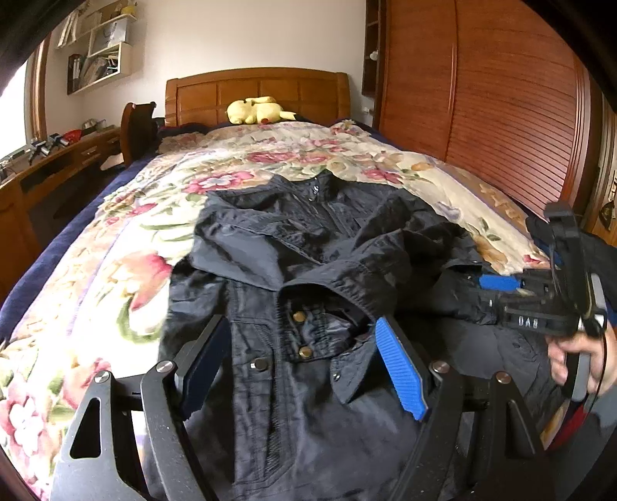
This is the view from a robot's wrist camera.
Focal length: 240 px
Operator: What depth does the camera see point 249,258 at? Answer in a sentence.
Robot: The distance between the lens and point 249,258 is 0.325 m.
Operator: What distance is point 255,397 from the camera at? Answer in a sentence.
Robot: From the lens, point 255,397 is about 0.173 m away.
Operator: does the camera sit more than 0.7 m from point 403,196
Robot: No.
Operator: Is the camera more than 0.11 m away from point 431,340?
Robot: Yes.
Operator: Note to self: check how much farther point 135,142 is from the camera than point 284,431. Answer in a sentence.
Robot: Seen from the camera, point 135,142 lies further off than point 284,431 by about 0.764 m.
